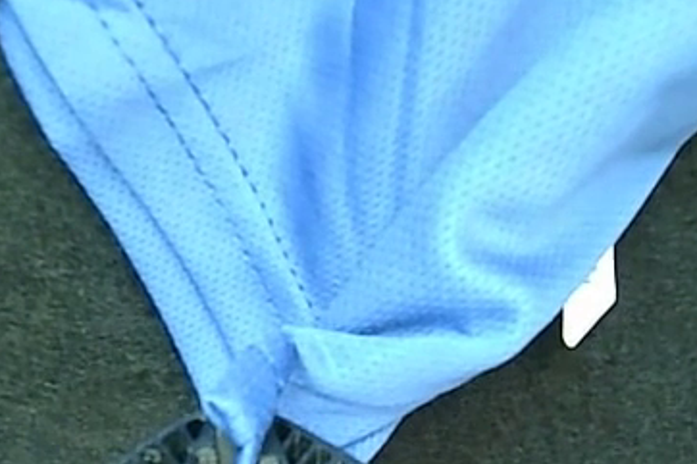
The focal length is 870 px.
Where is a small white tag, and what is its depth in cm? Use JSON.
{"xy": [595, 309], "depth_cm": 15.8}
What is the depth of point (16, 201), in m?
0.17
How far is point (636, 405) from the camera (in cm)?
15.8
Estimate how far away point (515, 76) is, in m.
0.13
